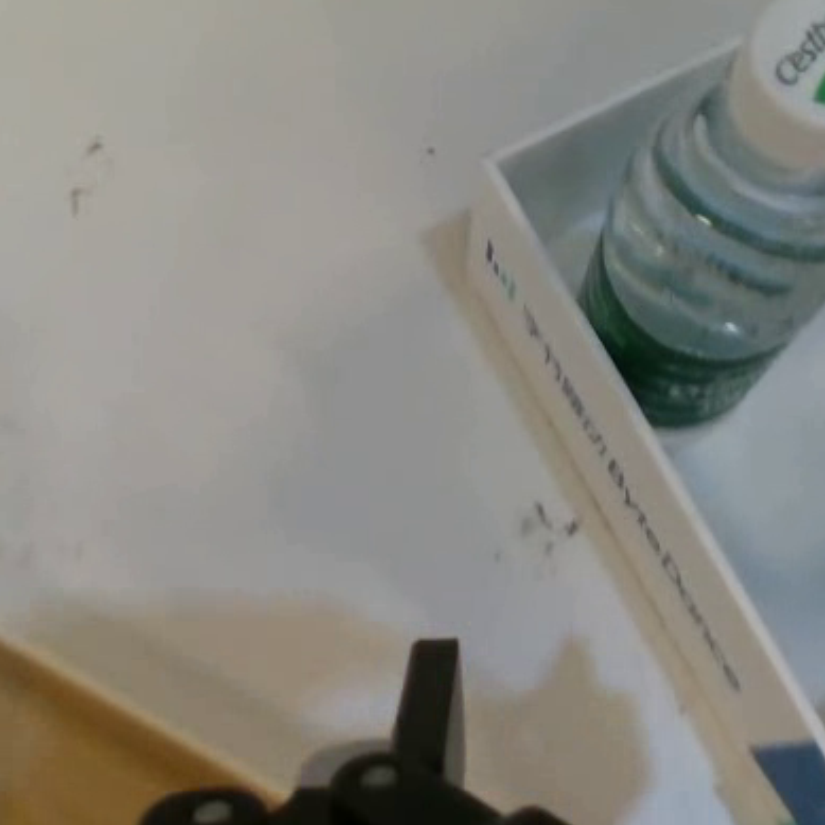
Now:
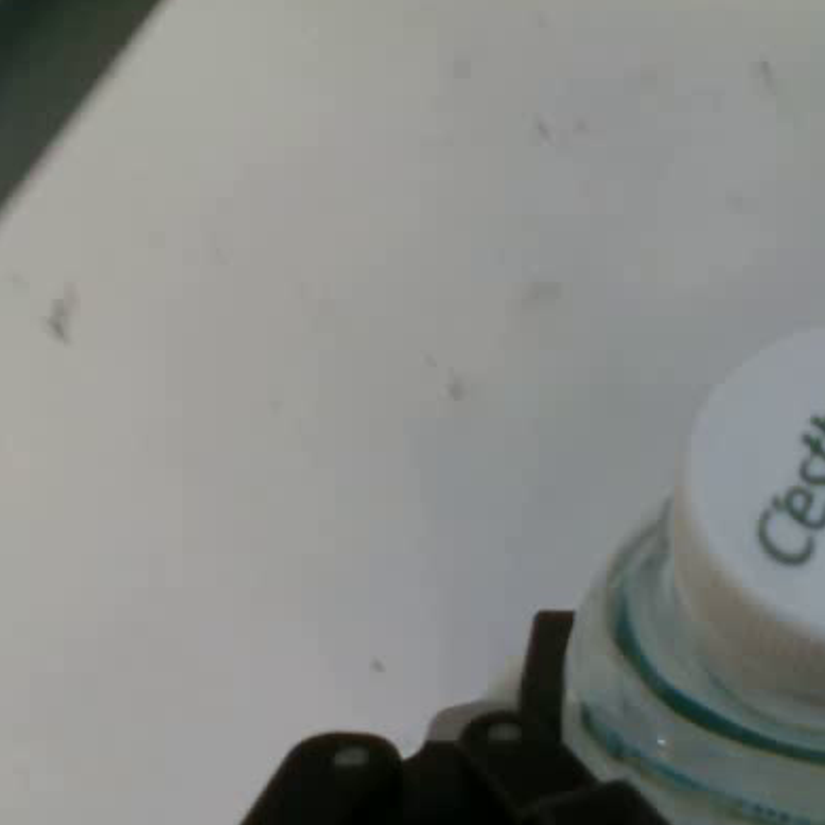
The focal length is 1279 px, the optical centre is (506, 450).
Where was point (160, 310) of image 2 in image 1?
out of view
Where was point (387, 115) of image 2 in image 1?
out of view
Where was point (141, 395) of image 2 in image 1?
out of view
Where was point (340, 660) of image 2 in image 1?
[405, 144]
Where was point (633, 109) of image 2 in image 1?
out of view
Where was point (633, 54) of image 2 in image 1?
out of view
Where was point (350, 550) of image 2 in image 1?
[424, 65]
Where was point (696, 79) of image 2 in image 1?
out of view
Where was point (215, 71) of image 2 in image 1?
out of view
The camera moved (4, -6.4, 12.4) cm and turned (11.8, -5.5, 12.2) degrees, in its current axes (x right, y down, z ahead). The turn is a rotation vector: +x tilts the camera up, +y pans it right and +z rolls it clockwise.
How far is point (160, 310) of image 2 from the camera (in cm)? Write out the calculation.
Same point in image 1: out of view, so can't triangulate
Estimated depth ≈ 39.2 cm
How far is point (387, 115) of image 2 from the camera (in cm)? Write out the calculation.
Same point in image 1: out of view, so can't triangulate
Estimated depth ≈ 41.5 cm
